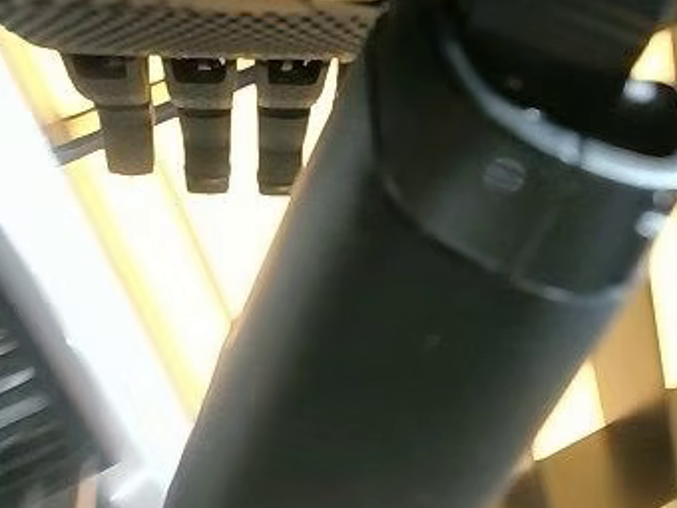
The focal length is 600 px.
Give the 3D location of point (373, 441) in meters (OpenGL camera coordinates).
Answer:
(0.004, -0.020, -0.067)

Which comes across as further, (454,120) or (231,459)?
(231,459)

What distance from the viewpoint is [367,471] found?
69 millimetres

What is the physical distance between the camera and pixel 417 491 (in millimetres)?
70

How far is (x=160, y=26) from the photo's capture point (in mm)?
76

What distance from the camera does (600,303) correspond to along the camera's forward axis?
6.3cm

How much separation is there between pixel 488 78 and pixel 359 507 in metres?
0.049

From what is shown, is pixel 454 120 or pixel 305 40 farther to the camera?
pixel 305 40

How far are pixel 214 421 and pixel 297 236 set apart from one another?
3.0cm

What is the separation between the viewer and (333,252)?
0.204 ft

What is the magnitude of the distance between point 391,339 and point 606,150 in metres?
0.026

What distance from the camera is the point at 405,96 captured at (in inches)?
2.25

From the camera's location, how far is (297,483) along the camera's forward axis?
7.2cm

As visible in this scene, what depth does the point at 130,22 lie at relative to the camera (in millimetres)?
75

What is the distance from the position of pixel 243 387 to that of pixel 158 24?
0.047m

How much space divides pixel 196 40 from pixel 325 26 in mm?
18

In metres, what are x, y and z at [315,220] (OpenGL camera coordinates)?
(-0.002, 0.003, -0.064)

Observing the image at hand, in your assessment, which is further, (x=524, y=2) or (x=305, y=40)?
(x=305, y=40)

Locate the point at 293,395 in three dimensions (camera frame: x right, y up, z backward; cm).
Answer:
(-0.5, -1.6, -6.8)

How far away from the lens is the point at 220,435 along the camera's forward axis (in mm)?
77

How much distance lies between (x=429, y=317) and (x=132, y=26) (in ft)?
0.173
